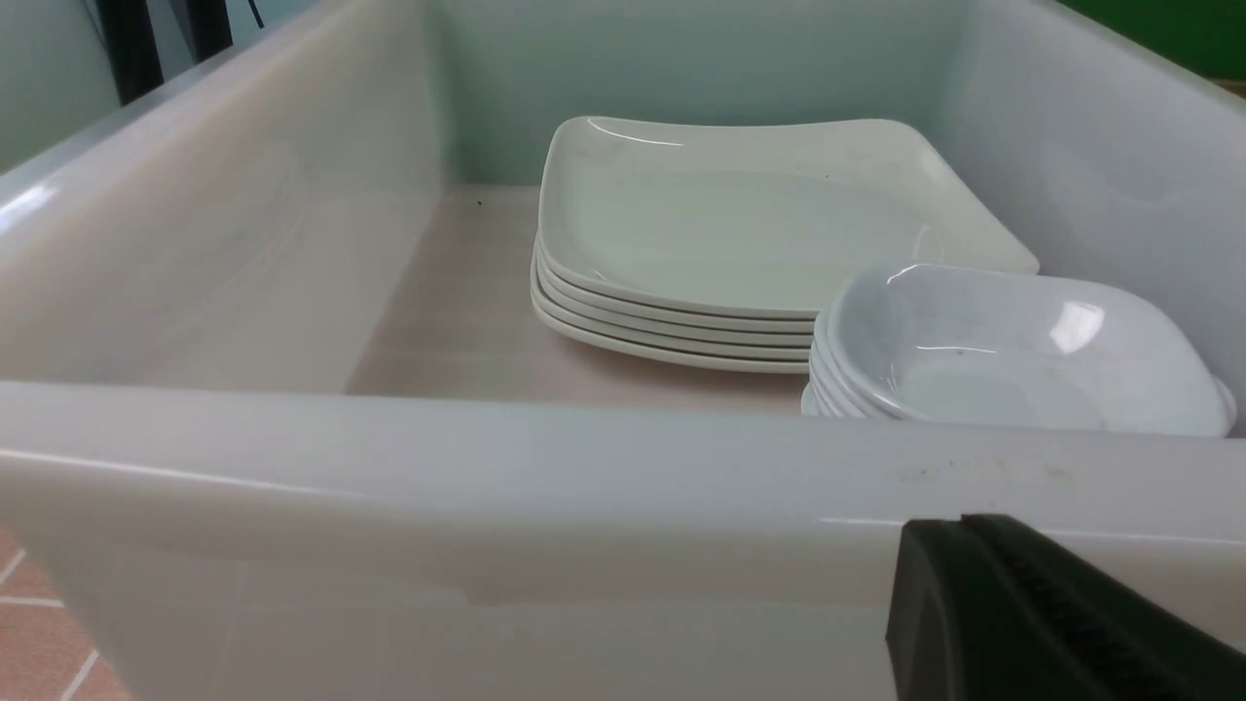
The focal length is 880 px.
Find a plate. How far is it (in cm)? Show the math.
Pixel: (707, 220)
Endpoints: (538, 216), (998, 221)
Span in pixels = √((998 - 538)² + (221 - 216)²) = 460 px
True span ≈ 23.5 cm
Distance from the camera = focal length · true span / span in pixels = 880 · 23.5 / 460 = 45.0 cm
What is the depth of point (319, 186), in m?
0.372
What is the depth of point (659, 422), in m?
0.142
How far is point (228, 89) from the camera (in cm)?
30.2
